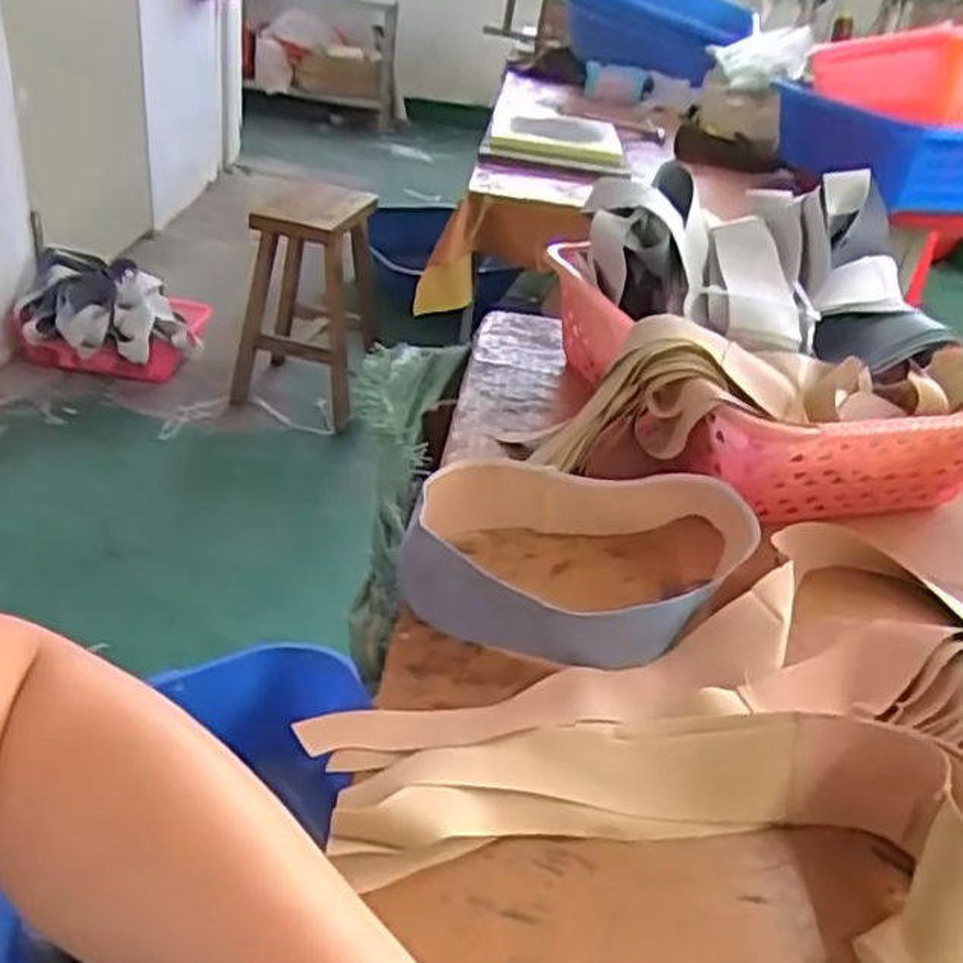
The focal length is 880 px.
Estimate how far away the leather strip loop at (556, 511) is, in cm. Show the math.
Edges: (408, 524), (756, 549)
Real span ≈ 24.6 cm
Apparent span = √((756 − 408)² + (549 − 524)²) = 349 px
Depth = focal length × real span ÷ apparent span = 880 × 24.6 ÷ 349 = 62.0 cm
